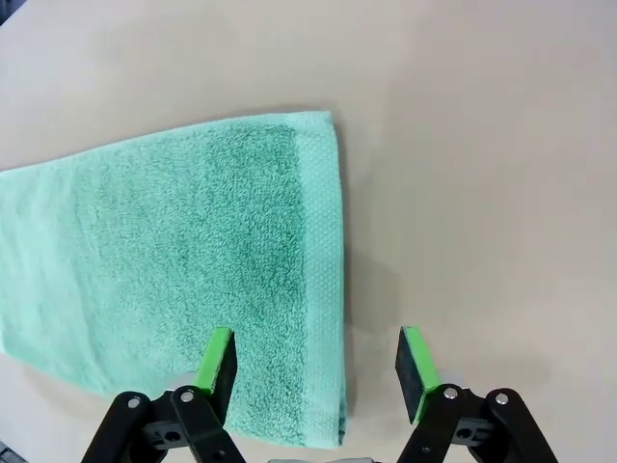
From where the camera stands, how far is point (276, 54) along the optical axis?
0.478 ft

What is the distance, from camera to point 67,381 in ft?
0.779

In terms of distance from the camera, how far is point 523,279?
0.473 ft

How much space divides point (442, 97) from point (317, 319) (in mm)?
117

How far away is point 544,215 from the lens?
0.443 feet

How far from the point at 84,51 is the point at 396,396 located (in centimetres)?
28.1

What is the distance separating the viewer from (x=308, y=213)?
157 millimetres

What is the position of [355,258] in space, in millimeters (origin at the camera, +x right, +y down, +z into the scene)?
(21, 10, 161)

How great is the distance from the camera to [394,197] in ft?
0.493

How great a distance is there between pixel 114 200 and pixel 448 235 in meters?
0.182

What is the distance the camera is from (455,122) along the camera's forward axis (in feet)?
0.445

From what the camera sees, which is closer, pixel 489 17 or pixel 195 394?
pixel 195 394

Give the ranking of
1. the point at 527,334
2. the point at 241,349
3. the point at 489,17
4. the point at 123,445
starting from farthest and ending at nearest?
the point at 241,349 → the point at 527,334 → the point at 489,17 → the point at 123,445

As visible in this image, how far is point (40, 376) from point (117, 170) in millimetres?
275

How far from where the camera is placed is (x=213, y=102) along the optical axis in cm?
15.8

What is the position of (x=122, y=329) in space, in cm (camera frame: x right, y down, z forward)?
(-12.6, 6.3, 20.8)

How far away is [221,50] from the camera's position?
0.151 metres

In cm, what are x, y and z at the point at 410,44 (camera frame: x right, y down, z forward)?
(4.4, -8.2, 13.2)

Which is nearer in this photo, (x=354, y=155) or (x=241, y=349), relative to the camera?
(x=354, y=155)

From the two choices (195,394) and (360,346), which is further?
(360,346)

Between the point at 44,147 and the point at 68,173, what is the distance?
1.49 inches

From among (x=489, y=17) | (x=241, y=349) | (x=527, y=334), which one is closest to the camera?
(x=489, y=17)

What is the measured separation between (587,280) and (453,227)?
81 millimetres
